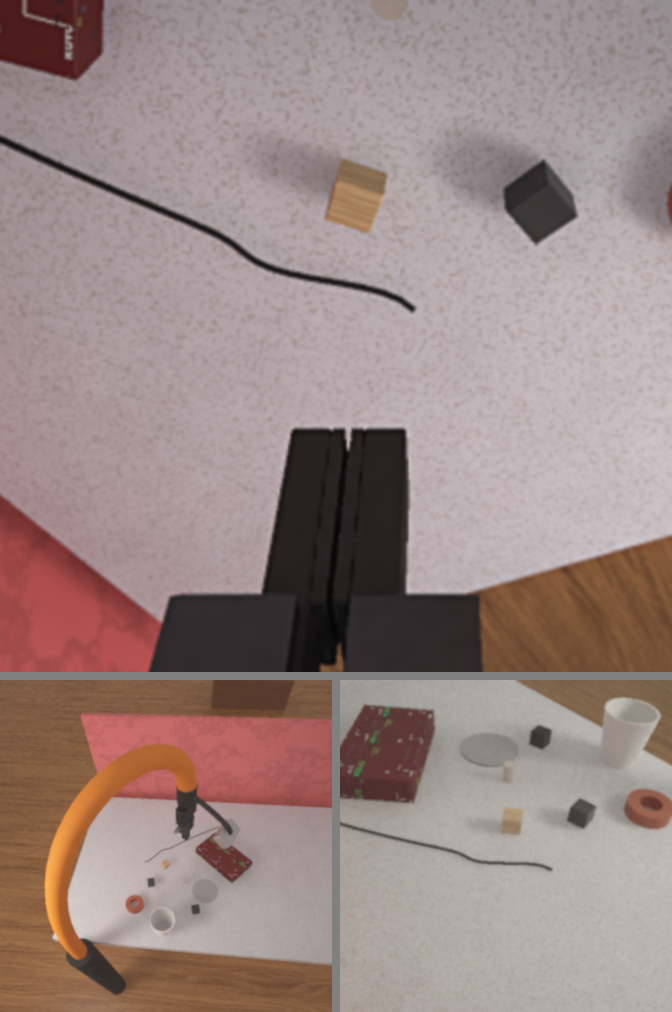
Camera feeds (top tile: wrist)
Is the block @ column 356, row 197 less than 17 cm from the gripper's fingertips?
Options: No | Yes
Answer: No
